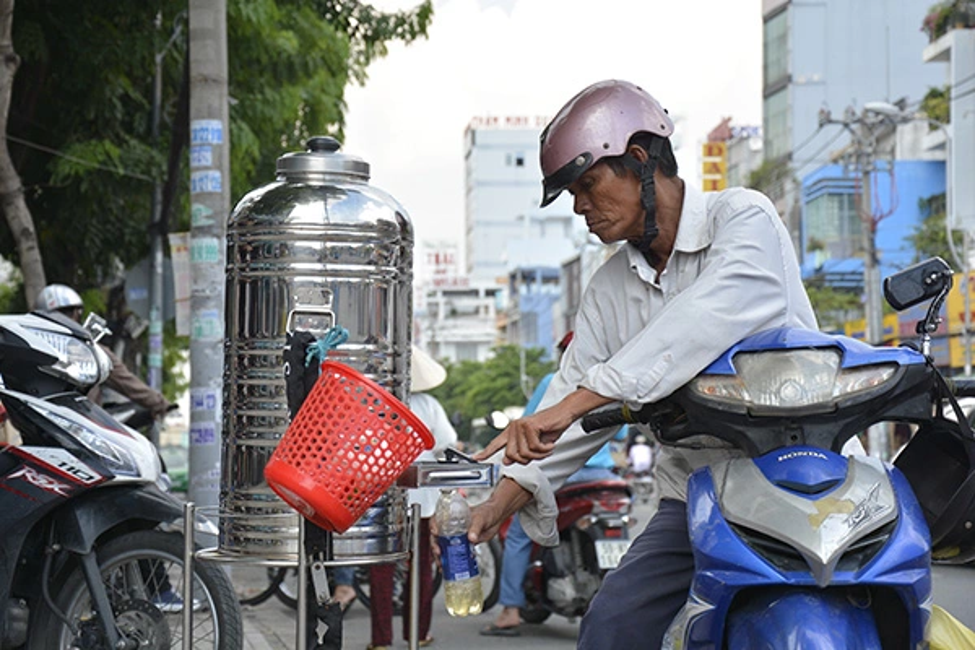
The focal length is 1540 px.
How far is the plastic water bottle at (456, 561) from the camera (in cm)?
326.4
